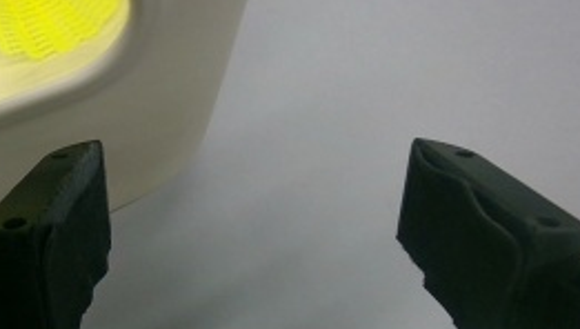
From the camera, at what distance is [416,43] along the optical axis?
0.785 feet

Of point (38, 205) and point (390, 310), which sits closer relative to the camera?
point (38, 205)

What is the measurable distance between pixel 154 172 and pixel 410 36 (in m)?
0.147

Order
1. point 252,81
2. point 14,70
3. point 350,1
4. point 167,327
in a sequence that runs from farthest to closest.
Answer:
point 350,1
point 252,81
point 14,70
point 167,327

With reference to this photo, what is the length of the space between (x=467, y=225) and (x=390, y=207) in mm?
101

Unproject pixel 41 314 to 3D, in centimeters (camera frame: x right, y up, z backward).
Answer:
(-3.9, -2.4, -7.0)

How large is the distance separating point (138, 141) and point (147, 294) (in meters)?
0.055

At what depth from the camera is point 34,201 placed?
0.246 ft

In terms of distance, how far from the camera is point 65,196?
0.261 feet

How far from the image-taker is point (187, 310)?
0.151m

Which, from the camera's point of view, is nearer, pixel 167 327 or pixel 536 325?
pixel 536 325

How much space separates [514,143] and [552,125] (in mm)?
25

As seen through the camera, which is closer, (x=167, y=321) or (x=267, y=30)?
(x=167, y=321)

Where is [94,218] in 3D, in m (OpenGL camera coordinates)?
(-0.039, -0.011, -0.091)

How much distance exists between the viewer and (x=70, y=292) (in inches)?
3.06

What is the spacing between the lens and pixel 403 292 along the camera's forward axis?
0.573 feet

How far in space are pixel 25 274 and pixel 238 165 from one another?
0.115 metres

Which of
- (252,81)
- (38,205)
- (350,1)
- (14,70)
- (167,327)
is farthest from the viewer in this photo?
(350,1)

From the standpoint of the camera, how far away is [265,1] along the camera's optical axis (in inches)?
8.86

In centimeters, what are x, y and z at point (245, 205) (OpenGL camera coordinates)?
(-1.6, -1.5, -17.3)

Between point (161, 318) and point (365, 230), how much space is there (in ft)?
0.265

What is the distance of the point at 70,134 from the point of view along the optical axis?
0.293ft

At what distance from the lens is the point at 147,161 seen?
140mm
